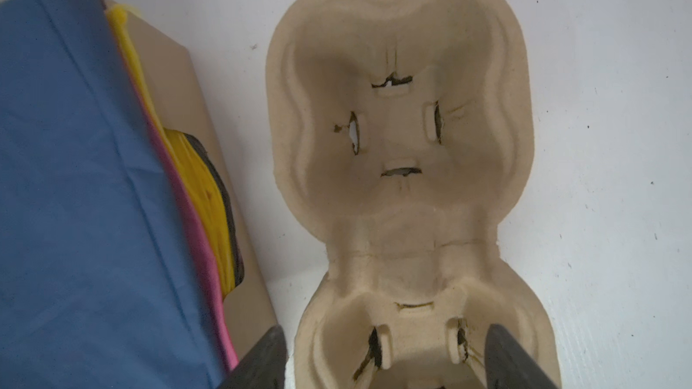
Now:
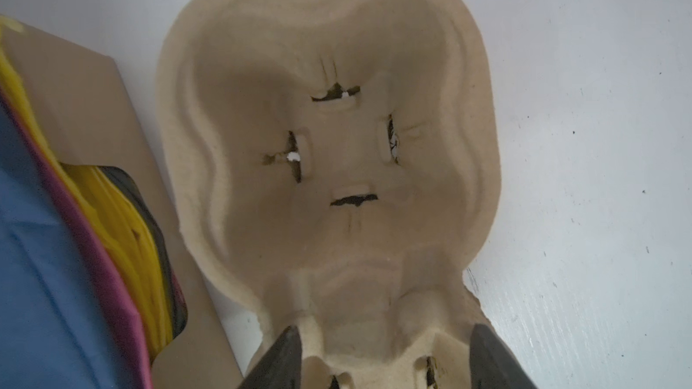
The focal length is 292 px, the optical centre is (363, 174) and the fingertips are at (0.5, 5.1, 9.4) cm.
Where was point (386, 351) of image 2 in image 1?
[430, 285]
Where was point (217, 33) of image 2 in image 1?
[313, 24]
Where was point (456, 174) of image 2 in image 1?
[495, 142]
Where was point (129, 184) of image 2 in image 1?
[203, 152]
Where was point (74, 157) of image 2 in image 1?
[169, 122]
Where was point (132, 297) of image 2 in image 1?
[210, 243]
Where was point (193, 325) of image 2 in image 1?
[248, 280]
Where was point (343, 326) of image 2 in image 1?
[395, 260]
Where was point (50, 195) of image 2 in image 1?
[155, 150]
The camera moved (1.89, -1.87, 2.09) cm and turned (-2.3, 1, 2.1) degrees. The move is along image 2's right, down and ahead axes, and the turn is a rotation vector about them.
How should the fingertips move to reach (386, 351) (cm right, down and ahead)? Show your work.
In image 1: (430, 285)
Lens distortion: small
Without the rotation = (430, 285) rotated by (2.3, -1, -2.1) degrees = (427, 269)
Shift in y = 269 − 351 = -82 px
Pixels from centre = 269 − 174 = 95 px
Depth = (focal length × move down − pixels from centre × move ahead) / shift = (292 × (-1.87) − 95 × 2.09) / (-82) = (-546.04 − 198.55) / (-82) = -744.59 / (-82) = 9.1 cm
Right of the camera ≈ 0.7 cm
Down from the camera ≈ 5.1 cm
Offset = (right, down, depth) − fingertips = (0.7, 5.1, 9.1) − (0.5, 5.1, 9.4) = (0.2, 0.0, -0.3) cm
Would the fingertips close on that exact spot? yes
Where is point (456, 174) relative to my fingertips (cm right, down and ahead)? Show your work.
In image 1: (495, 142)
Lens distortion: small
Without the rotation = (495, 142) rotated by (2.3, -1, -2.1) degrees = (488, 126)
Shift in y = 126 − 174 = -48 px
Pixels from centre = 126 − 174 = -48 px
Depth = (focal length × move down − pixels from centre × move ahead) / shift = (292 × (-1.87) − (-48) × 2.09) / (-48) = (-546.04 − (-100.32)) / (-48) = -445.72 / (-48) = 9.3 cm
Right of the camera = (x − centre x) × depth / focal length = (456 − 363) × 9.3 / 292 = 3.0 cm
Down from the camera = (y − centre y) × depth / focal length = (174 − 174) × 9.3 / 292 = 0.0 cm
Offset = (right, down, depth) − fingertips = (3.0, 0.0, 9.3) − (0.5, 5.1, 9.4) = (2.5, -5.1, -0.1) cm
Would the fingertips close on that exact spot? no
